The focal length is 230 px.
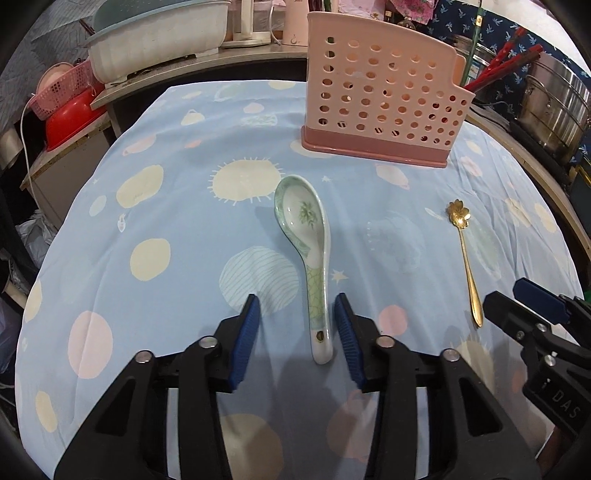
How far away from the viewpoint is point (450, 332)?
0.116 metres

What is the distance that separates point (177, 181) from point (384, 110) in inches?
8.21

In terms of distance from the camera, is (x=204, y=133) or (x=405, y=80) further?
(x=204, y=133)

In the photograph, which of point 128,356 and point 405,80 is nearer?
point 128,356

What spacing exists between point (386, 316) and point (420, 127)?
0.642 feet

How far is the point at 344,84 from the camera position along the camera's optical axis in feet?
0.561

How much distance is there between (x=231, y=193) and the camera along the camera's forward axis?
18.1 centimetres

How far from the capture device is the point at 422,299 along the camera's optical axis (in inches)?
5.16

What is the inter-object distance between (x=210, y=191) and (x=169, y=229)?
0.049 m

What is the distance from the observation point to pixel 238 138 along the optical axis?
0.233 meters

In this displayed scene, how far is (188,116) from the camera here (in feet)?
0.865

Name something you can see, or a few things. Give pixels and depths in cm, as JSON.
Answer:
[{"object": "ceramic spoon", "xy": [308, 243], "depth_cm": 14.6}]

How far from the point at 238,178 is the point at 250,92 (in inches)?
8.43

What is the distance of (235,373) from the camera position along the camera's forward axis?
69mm

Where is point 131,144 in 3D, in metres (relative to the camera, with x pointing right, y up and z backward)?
(-0.216, 0.125, -0.222)

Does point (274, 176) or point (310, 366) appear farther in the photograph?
point (274, 176)

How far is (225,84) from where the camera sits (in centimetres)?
32.5

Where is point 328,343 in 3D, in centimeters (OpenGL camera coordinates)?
(1.8, -5.7, -11.4)
